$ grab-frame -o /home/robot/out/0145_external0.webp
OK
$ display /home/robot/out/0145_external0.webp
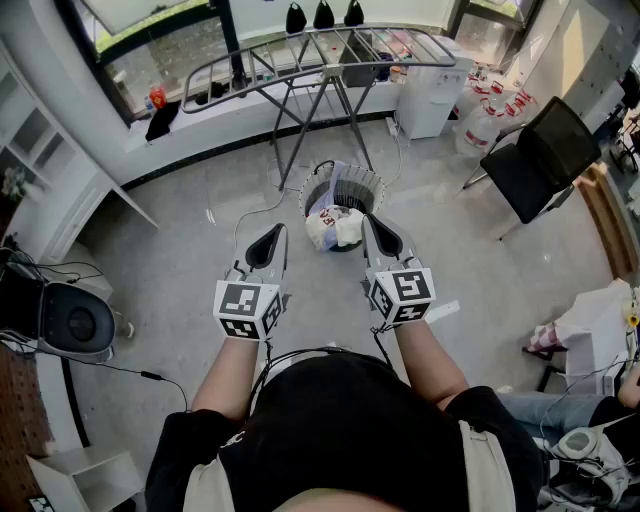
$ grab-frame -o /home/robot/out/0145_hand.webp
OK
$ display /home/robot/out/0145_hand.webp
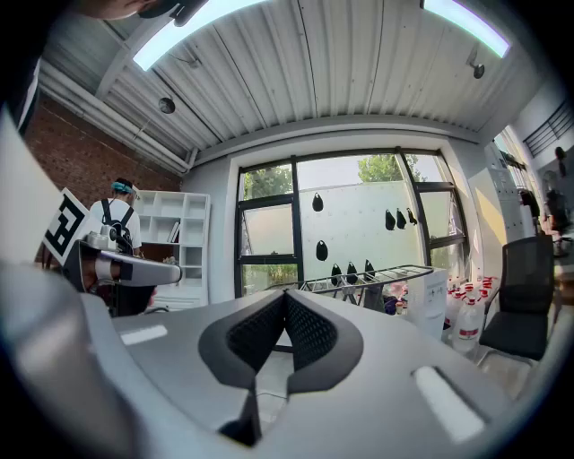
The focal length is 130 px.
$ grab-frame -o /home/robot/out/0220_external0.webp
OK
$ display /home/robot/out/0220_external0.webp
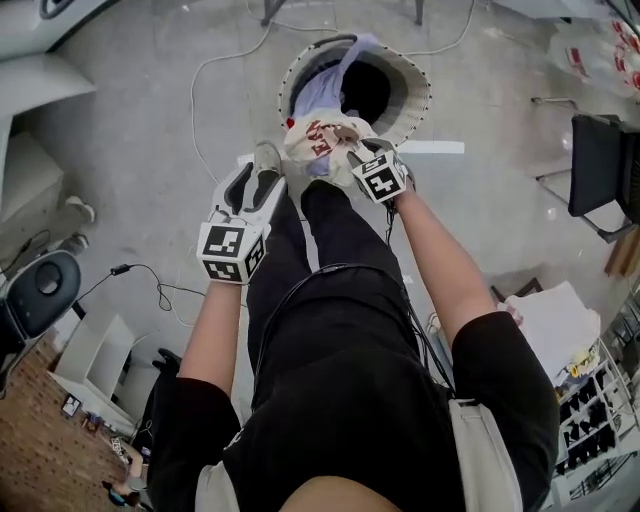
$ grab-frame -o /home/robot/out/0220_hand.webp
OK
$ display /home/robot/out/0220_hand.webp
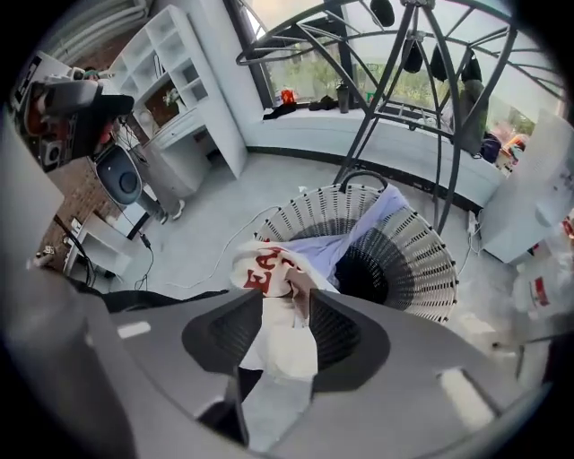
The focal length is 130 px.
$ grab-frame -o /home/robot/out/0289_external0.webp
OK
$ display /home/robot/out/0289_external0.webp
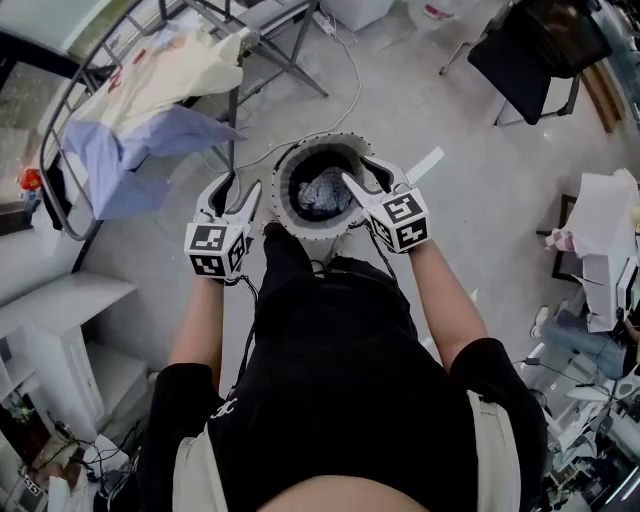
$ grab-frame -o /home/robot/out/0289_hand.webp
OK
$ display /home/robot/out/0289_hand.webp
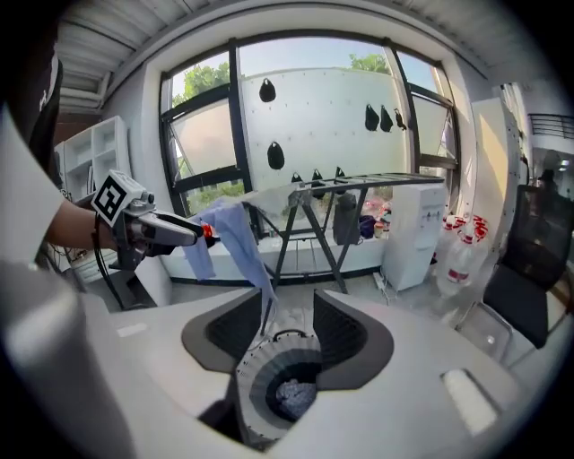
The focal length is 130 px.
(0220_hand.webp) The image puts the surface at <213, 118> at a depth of 0.93 m.
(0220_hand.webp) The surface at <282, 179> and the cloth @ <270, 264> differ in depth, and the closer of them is the cloth @ <270, 264>.
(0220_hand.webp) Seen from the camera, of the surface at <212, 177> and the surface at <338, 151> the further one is the surface at <212, 177>.
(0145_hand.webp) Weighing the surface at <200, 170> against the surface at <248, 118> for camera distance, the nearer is the surface at <248, 118>.
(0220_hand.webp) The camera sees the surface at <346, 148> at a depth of 0.89 m.
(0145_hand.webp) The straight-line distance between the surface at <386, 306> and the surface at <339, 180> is 1.69 m.
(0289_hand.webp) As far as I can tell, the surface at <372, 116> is 0.96 m from the camera.
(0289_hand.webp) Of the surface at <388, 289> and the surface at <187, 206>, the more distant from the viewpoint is the surface at <187, 206>.
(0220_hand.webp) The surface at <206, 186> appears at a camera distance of 1.46 m.
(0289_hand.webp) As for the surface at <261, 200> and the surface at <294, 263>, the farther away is the surface at <294, 263>.
